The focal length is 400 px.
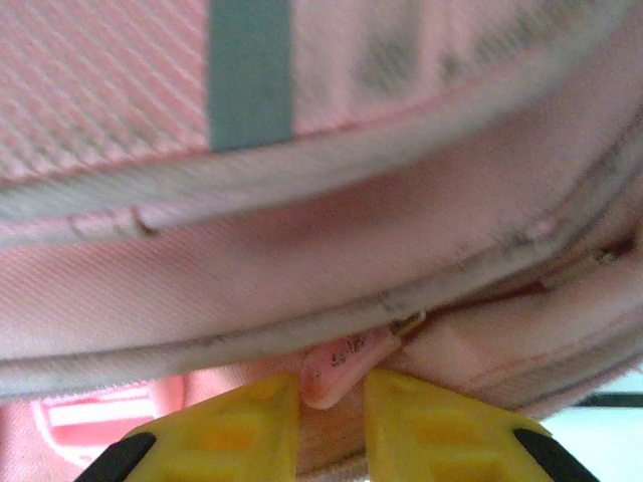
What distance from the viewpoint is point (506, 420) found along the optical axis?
65 mm

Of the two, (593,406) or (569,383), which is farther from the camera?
(593,406)

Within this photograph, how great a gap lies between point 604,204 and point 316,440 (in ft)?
0.23

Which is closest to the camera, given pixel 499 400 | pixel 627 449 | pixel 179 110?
pixel 179 110

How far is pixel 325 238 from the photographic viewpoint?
63 mm

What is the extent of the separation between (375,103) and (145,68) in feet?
0.09

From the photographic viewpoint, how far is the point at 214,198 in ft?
0.16

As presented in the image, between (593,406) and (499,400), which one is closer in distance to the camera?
(499,400)

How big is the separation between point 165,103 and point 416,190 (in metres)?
0.04

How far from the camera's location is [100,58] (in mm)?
48

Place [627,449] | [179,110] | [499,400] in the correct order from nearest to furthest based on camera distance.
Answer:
[179,110] < [499,400] < [627,449]

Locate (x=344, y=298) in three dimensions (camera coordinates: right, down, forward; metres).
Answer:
(0.004, 0.009, 0.065)

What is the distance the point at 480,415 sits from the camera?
68 mm

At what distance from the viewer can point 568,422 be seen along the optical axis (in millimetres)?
102

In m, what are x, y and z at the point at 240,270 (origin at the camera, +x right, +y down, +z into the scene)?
(-0.013, 0.004, 0.064)

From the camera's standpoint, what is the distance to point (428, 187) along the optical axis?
2.40 inches

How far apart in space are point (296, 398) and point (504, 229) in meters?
0.05

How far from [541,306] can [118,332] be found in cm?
7.2

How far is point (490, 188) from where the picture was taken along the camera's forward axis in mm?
61

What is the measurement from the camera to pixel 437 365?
0.247 feet

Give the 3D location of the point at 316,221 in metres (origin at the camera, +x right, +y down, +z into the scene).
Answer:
(-0.001, -0.004, 0.062)

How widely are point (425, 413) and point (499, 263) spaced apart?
29 millimetres

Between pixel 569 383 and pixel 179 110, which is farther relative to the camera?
pixel 569 383

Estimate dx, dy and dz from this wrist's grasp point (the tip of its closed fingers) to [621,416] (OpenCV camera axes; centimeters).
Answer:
(7.4, 0.9, 0.6)

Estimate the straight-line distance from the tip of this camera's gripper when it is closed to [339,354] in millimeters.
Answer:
20

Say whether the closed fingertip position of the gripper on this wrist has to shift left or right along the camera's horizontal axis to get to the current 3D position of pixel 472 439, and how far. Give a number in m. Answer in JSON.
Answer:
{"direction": "right", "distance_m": 0.022}
